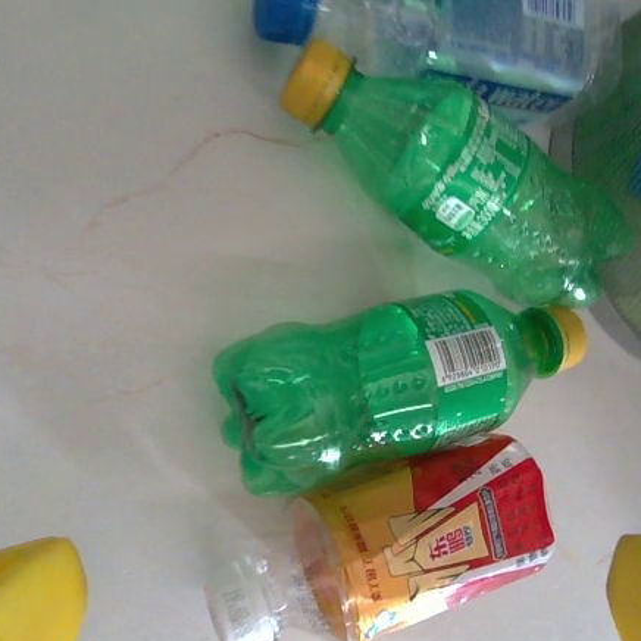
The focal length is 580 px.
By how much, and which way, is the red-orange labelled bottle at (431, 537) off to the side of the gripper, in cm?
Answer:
3.2 to the right
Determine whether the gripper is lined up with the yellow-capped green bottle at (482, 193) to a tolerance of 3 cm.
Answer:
no
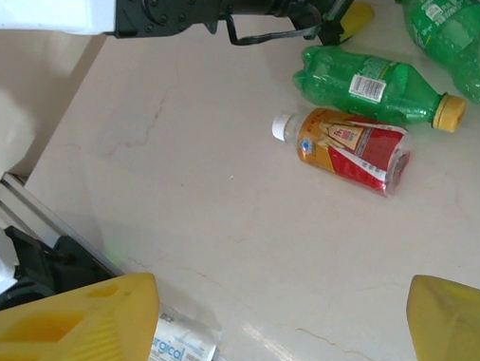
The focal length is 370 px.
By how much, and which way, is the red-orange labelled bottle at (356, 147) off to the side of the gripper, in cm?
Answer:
6.3 to the right
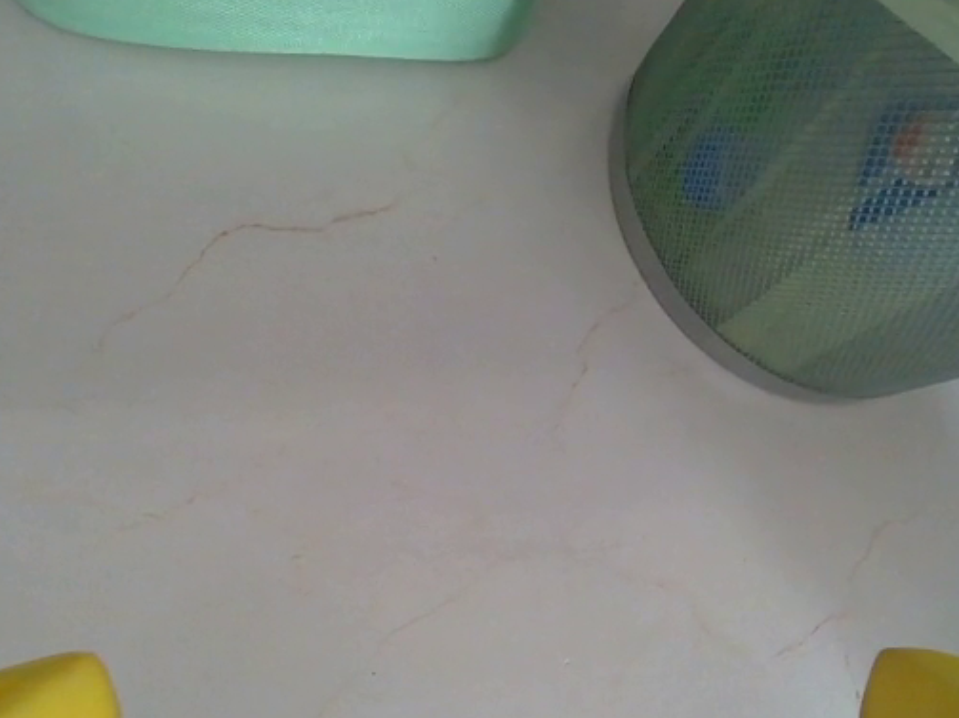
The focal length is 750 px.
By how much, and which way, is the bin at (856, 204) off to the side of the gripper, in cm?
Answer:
12.0 to the right
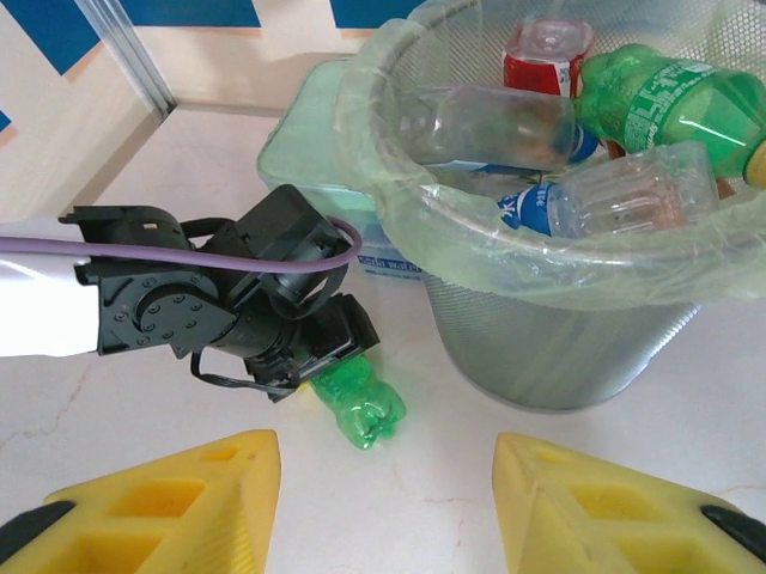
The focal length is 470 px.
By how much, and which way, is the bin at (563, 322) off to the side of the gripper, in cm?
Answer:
10.7 to the right
